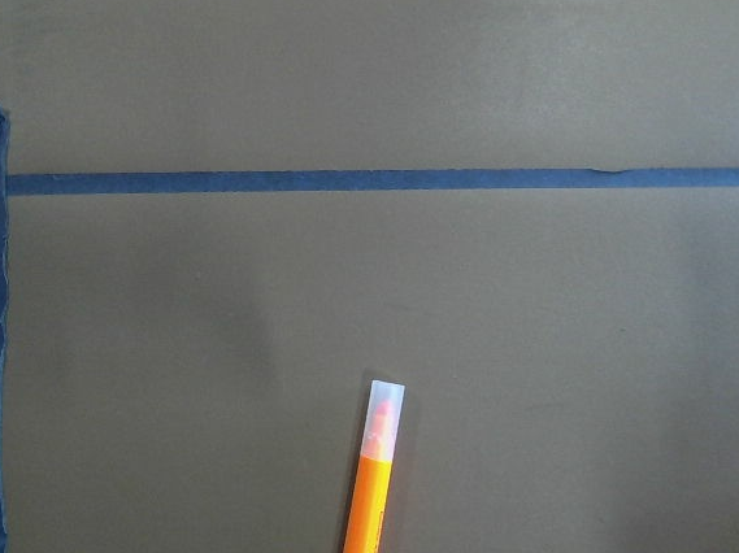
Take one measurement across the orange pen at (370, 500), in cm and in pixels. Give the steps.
True span ≈ 1.6 cm
Endpoints: (352, 497), (385, 503)
Apparent span = √((385 - 352)² + (503 - 497)²) = 34 px
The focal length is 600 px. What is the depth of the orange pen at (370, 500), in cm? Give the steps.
Distance from the camera = focal length × true span / apparent span = 600 × 1.6 / 34 = 28.2 cm
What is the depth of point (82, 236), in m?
0.286
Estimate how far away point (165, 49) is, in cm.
29.6
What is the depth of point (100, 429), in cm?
28.0
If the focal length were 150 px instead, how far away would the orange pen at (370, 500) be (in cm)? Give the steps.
Distance from the camera = focal length × true span / apparent span = 150 × 1.6 / 34 = 7.1 cm
